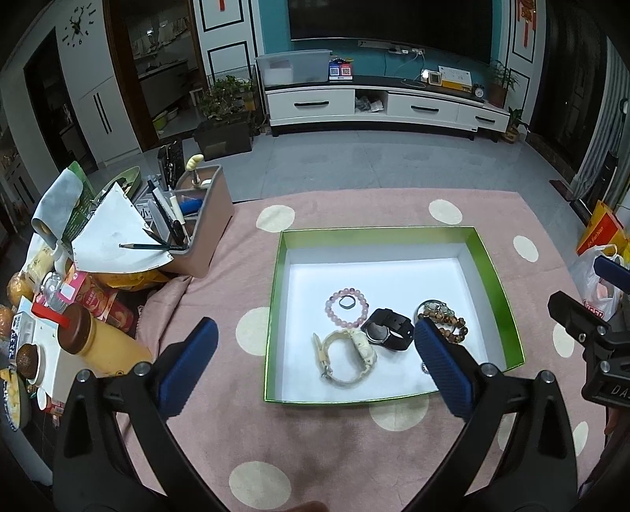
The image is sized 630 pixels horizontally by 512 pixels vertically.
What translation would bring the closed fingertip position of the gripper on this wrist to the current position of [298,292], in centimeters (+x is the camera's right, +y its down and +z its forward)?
(-2.2, 2.4, 20.0)

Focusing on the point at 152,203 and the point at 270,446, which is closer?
the point at 270,446

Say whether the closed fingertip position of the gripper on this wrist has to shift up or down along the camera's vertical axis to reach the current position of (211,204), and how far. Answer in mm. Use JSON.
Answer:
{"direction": "up", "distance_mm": 107}

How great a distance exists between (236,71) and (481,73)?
210.3 centimetres

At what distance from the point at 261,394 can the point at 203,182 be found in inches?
13.44

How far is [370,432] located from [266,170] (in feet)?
4.550

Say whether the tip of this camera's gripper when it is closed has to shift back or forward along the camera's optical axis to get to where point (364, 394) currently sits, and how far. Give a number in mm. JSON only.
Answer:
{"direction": "forward", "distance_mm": 106}

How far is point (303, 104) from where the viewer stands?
4.751 feet

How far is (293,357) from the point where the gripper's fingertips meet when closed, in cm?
17.2

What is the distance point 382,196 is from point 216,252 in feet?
1.059

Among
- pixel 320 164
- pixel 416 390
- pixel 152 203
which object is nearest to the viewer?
pixel 416 390

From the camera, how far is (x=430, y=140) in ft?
5.139

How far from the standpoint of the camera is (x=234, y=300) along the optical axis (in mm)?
329

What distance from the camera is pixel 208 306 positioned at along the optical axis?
32.3cm

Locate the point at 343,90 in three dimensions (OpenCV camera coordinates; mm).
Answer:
(193, -1070, 1371)

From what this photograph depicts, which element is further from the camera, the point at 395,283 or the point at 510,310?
the point at 395,283

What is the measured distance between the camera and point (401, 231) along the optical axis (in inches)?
11.93

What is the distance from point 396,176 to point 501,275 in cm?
107.0

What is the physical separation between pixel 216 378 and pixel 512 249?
0.536 meters

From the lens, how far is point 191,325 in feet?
0.994

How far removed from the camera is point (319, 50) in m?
1.183

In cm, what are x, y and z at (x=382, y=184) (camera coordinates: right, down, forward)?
(35.9, -35.0, 122.9)

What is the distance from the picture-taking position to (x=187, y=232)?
1.098ft

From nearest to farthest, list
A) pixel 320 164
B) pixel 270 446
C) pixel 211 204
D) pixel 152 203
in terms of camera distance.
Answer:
pixel 270 446, pixel 152 203, pixel 211 204, pixel 320 164

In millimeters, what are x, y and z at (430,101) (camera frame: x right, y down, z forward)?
(846, -1088, 1386)

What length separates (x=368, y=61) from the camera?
143.3 centimetres
